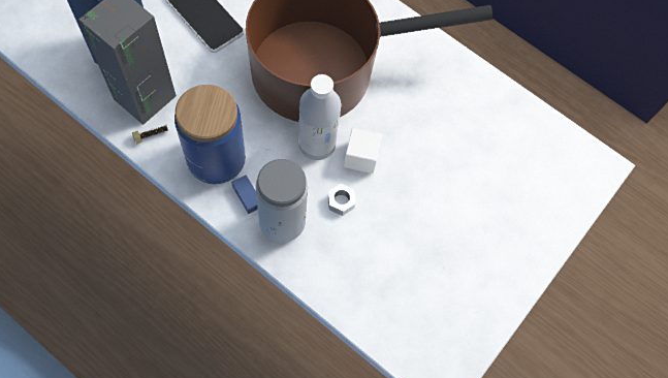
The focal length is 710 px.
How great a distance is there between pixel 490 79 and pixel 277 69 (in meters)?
0.352

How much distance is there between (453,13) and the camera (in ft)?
3.469

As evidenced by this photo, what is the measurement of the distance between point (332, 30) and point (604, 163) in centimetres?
49.0

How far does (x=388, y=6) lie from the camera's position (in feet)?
4.010

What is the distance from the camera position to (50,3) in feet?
3.879

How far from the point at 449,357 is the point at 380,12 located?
0.589 metres

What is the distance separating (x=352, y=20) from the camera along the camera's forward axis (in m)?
1.152

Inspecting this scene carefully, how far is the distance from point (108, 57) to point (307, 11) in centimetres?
35.4

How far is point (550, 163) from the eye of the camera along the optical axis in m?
1.121

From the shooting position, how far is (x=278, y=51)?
3.833 ft

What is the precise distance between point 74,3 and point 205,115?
0.828 ft

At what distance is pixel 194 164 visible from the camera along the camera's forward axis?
1018 millimetres

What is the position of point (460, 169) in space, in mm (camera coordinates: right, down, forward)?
(198, -30, 1107)

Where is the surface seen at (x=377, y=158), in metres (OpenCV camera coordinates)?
(0.068, -0.047, 1.106)

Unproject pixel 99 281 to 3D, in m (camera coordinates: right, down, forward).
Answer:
(-0.647, 0.255, 1.952)

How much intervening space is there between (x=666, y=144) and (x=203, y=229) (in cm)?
145.9

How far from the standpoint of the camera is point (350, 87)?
105.5cm

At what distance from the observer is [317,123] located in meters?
0.991
